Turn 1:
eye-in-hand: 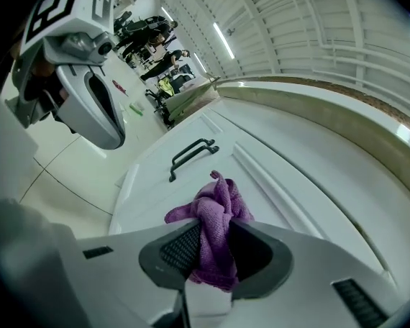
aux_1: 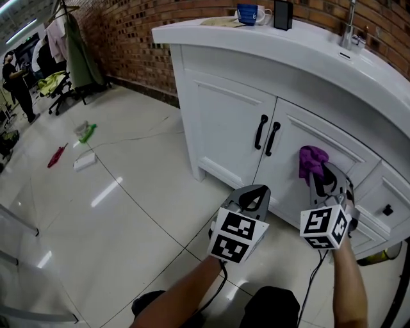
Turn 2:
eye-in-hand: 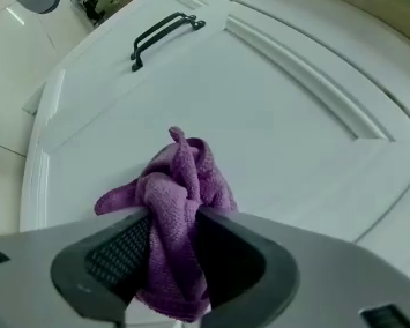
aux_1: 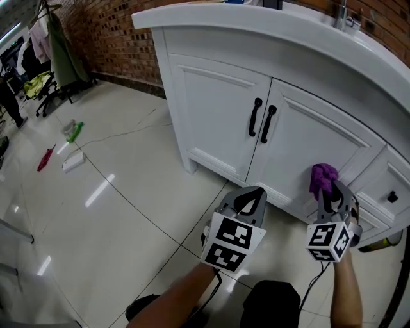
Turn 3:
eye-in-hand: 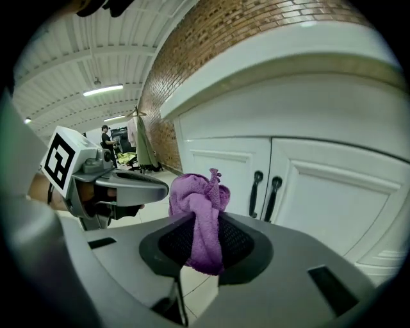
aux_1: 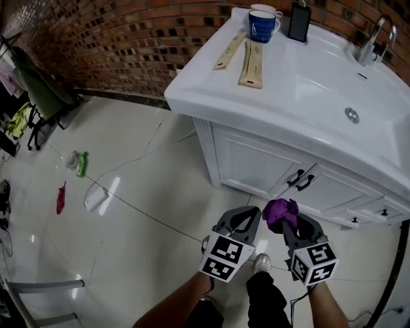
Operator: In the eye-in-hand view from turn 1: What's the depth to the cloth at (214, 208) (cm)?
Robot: I'd estimate 10.2 centimetres.
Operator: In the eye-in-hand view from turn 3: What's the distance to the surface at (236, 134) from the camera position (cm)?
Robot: It's about 18.8 centimetres away.
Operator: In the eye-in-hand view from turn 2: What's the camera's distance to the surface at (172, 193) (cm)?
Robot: About 10.8 centimetres from the camera.
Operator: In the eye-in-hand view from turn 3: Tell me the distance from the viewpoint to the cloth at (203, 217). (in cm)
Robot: The cloth at (203, 217) sits about 8.9 centimetres away.
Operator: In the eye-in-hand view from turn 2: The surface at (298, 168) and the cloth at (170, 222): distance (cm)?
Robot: It comes to 9.1 centimetres.
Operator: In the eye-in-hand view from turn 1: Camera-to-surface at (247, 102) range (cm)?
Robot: Around 28.1 centimetres.
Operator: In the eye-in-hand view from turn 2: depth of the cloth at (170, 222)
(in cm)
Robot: Looks like 10.1 centimetres.
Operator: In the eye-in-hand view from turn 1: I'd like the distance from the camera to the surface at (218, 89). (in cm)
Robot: Looks like 44.1 centimetres.
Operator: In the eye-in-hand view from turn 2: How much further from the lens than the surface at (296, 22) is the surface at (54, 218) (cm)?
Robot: That's about 3.3 centimetres.
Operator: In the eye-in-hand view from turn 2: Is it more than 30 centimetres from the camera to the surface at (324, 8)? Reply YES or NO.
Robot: NO
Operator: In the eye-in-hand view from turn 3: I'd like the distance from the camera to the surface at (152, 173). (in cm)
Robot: Its depth is about 203.6 centimetres.
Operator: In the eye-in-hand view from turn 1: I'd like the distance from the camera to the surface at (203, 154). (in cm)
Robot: Approximately 22.4 centimetres.
